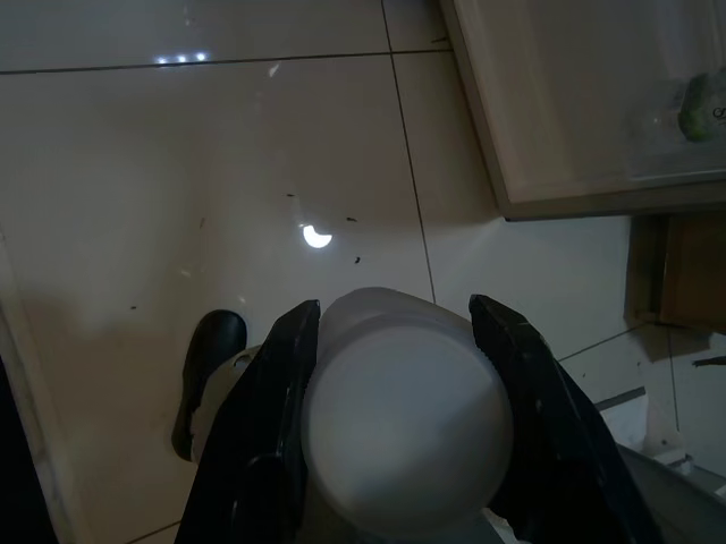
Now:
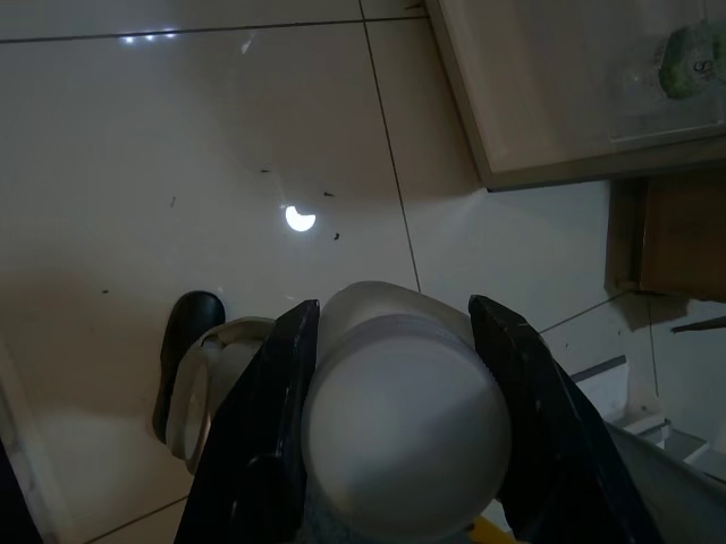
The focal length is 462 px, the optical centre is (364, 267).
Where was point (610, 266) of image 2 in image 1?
[630, 297]
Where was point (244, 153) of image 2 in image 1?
[271, 179]
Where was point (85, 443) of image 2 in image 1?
[107, 455]
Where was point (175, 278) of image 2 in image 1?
[200, 297]
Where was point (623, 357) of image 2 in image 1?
[642, 389]
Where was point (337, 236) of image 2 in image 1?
[358, 259]
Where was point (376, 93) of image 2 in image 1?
[399, 123]
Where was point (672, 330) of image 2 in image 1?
[693, 363]
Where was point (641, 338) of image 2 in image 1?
[661, 370]
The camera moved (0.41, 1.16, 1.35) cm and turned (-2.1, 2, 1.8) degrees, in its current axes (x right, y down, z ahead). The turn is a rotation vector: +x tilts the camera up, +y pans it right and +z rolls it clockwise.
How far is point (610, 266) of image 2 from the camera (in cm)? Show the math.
Match in image 1: (630, 297)
Lens distortion: small
With the camera's turn undone = (630, 297) rotated by (2.1, -2, -1.8) degrees = (609, 272)
Parallax in y = 272 - 266 = 6 px, too small to triangulate
Depth by eye ~ 93.4 cm
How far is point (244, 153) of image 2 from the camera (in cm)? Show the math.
Match in image 1: (271, 179)
Lens distortion: small
With the camera's turn undone = (271, 179) rotated by (2.1, -2, -1.8) degrees = (250, 164)
Parallax in y = 164 - 153 = 11 px
Pixels from centre = 164 - 267 = -103 px
Depth = (focal length * move down - pixels from centre * move ahead) / parallax = (462 * 1.16 - (-103) * 1.35) / 11 = (535.92 - (-139.05)) / 11 = 674.97 / 11 = 61.4 cm
